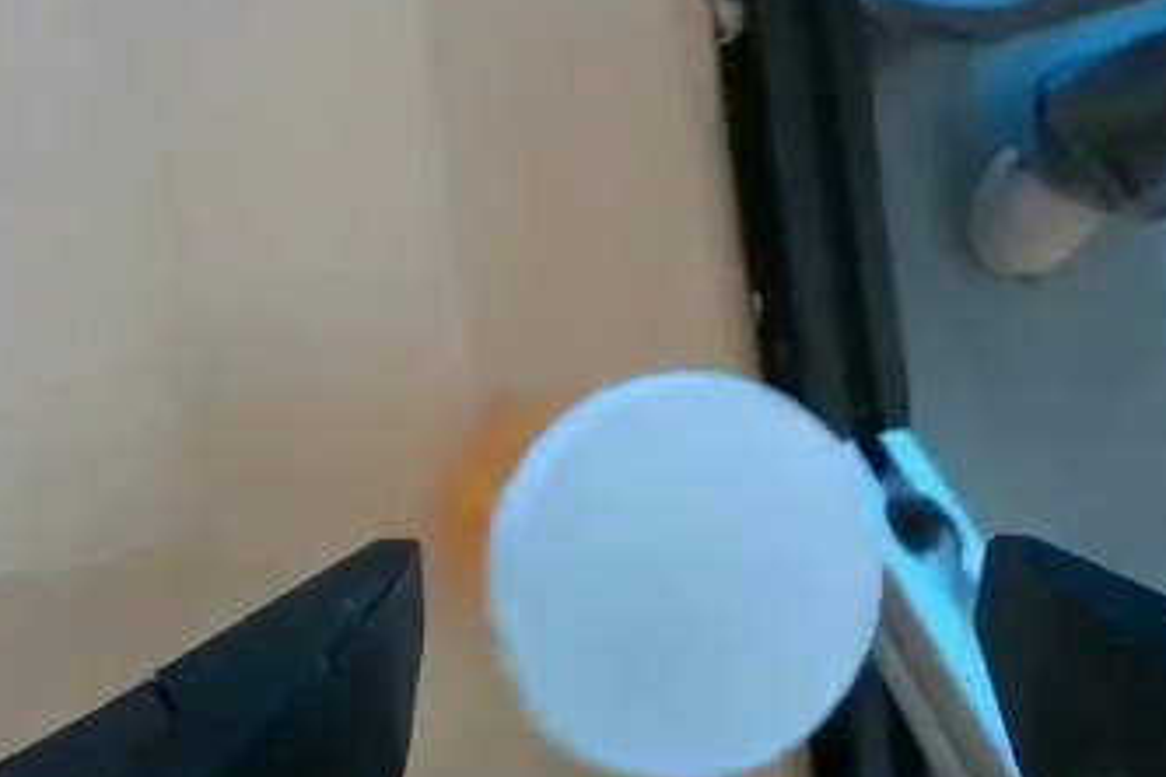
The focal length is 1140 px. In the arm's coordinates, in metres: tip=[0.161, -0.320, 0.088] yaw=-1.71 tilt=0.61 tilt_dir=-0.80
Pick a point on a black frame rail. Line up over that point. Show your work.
Black frame rail: pixel (803, 285)
Spot straight below the gripper: (637, 593)
Offset right in the image ~ 0.059 m
Offset up in the image ~ 0.050 m
Image right, in the arm's axes = (cos(yaw), sin(yaw)) = (cos(-1.71), sin(-1.71)) = (-0.139, -0.990)
Image up, in the arm's axes = (-sin(yaw), cos(yaw)) = (0.990, -0.139)
Move = offset right * image right + offset up * image up = 0.059 * (-0.139, -0.990) + 0.050 * (0.990, -0.139) = (0.041, -0.065) m
Goal = tip + move = (0.161, -0.320) + (0.041, -0.065) = (0.202, -0.385) m
Distance to move = sqrt(0.041**2 + (-0.065)**2) = 0.077 m
Lined up to begin with (within 0.02 m)? 0.077 >= 0.02, so no
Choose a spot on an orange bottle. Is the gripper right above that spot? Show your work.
Orange bottle: pixel (677, 572)
Spot straight below the gripper: (637, 593)
Offset right in the image ~ 0.005 m
Offset up in the image ~ 0.002 m
Image right, in the arm's axes = (cos(yaw), sin(yaw)) = (cos(-1.71), sin(-1.71)) = (-0.139, -0.990)
Image up, in the arm's axes = (-sin(yaw), cos(yaw)) = (0.990, -0.139)
Move = offset right * image right + offset up * image up = 0.005 * (-0.139, -0.990) + 0.002 * (0.990, -0.139) = (0.001, -0.005) m
Goal = tip + move = (0.161, -0.320) + (0.001, -0.005) = (0.162, -0.325) m
Distance to move = sqrt(0.001**2 + (-0.005)**2) = 0.005 m
Lined up (within 0.02 m)? 0.005 < 0.02, so yes
